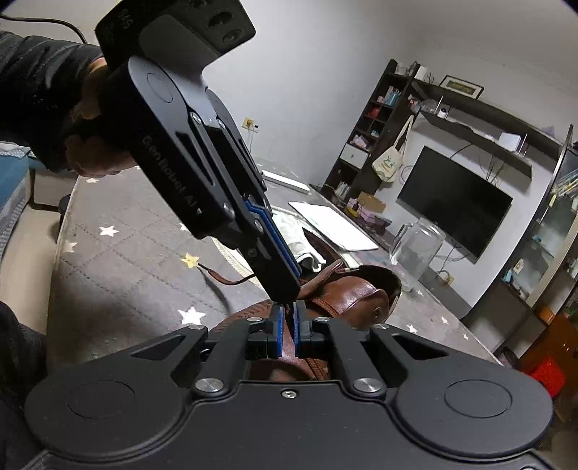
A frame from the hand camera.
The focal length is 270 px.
1. Do you think point x=423, y=210 or point x=268, y=89 is closer to the camera?
Point x=268, y=89.
2. Would point x=358, y=74 be more than 140 cm from the camera in this shot? Return a boolean.
True
3. Tell me if point x=479, y=222 is beyond 400 cm from the camera. Return a boolean.
False
4. camera distance: point x=376, y=143 less than point x=246, y=105? Return a boolean.
False
5. Point x=358, y=74 to point x=376, y=143, how far?
72 cm.
6. Can you tell if point x=433, y=128 is more than 100 cm away from the camera? Return a boolean.
True
7. How far apart are point x=433, y=128 and point x=423, y=210 in real space, point to point?
83 cm.
8. Estimate the distance that separates point x=268, y=89 and point x=479, y=222.
206 cm.
